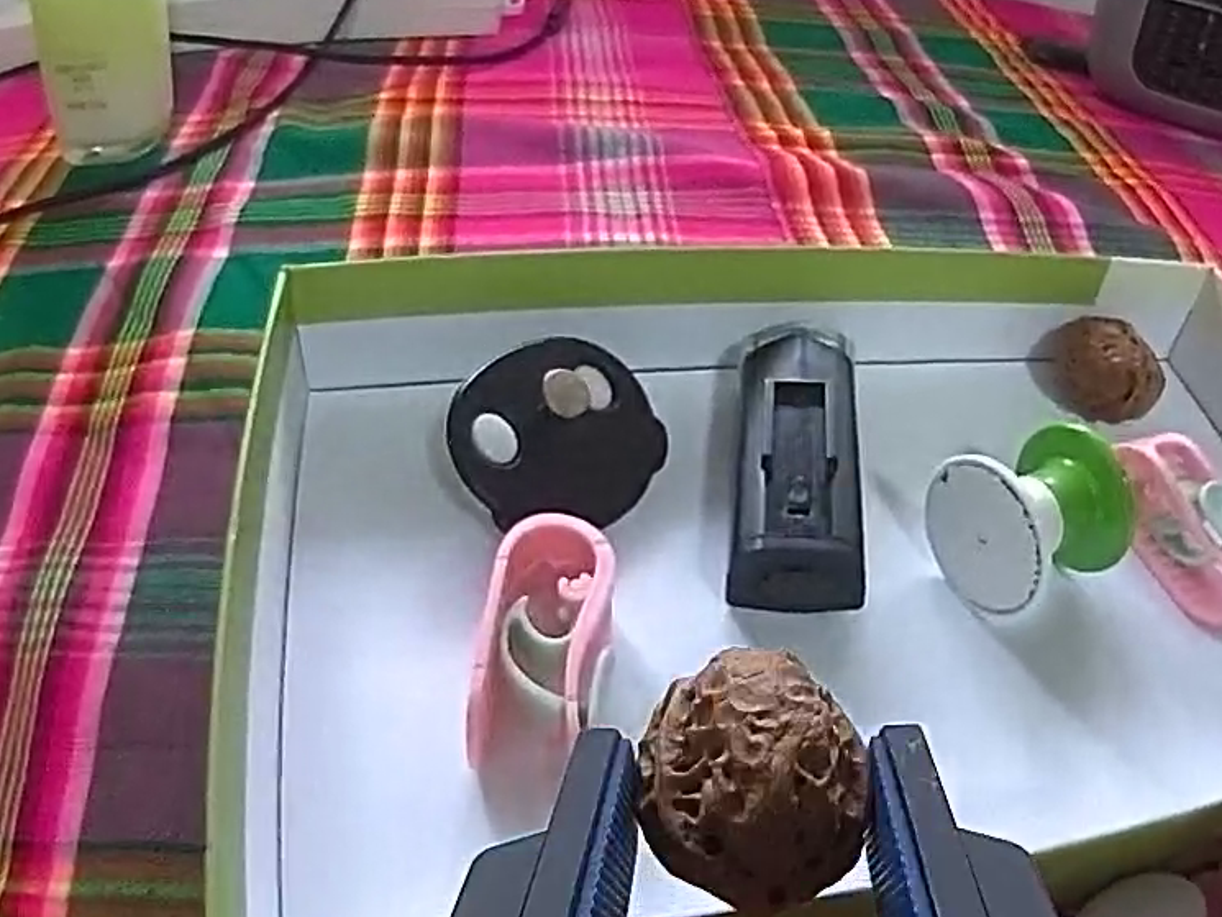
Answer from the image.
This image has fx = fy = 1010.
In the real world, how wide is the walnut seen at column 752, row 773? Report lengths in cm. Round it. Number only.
3
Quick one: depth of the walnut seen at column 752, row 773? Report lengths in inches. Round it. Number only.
4
